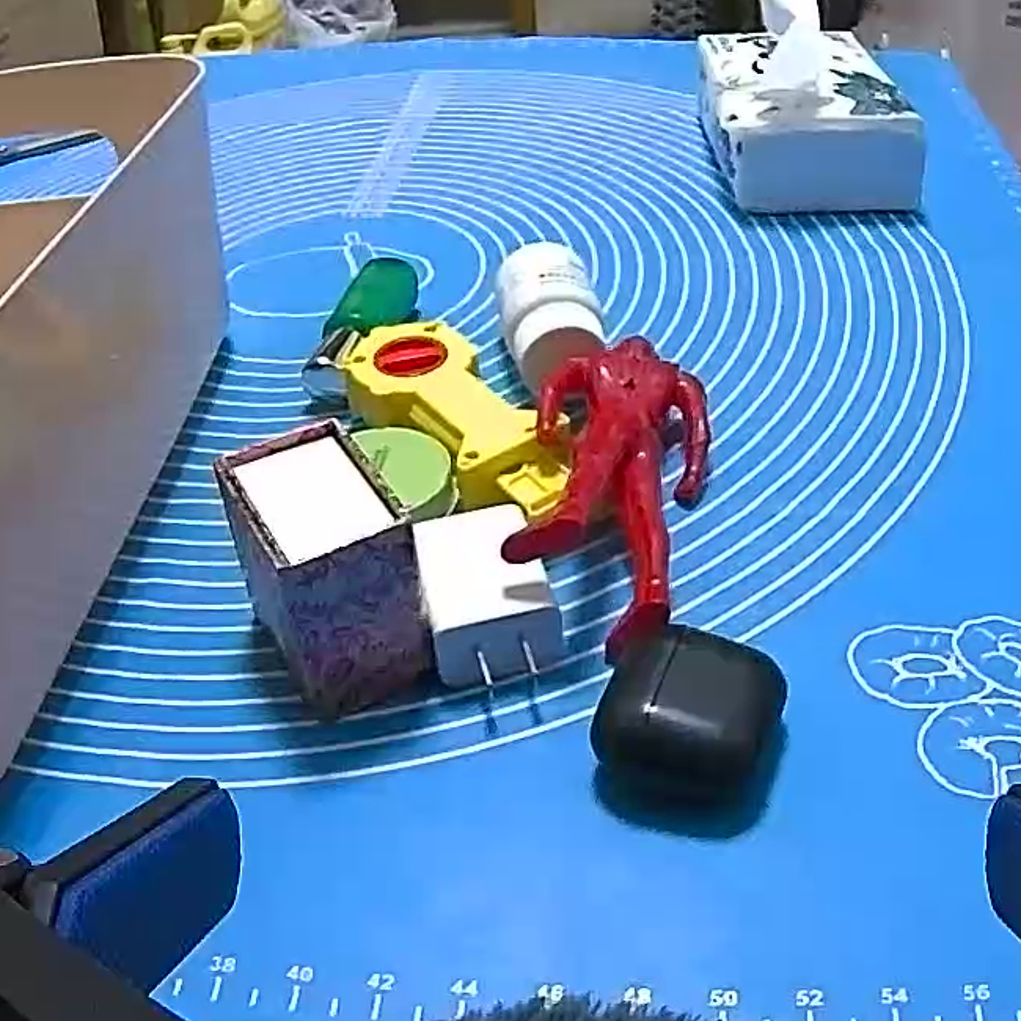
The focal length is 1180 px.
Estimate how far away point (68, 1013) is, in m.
0.07
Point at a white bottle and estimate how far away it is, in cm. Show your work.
Location: (545, 288)
Edges: (502, 328), (596, 299)
Apparent span = √((596 - 502)² + (328 - 299)²) = 98 px
Real span ≈ 3.7 cm
Distance from the camera = focal length × real span / apparent span = 1180 × 3.7 / 98 = 44.6 cm
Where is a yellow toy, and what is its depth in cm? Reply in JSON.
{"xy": [415, 374], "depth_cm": 40.9}
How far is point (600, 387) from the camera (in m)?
0.40
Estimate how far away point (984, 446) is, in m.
0.42
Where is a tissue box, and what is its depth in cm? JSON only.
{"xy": [834, 146], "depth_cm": 53.4}
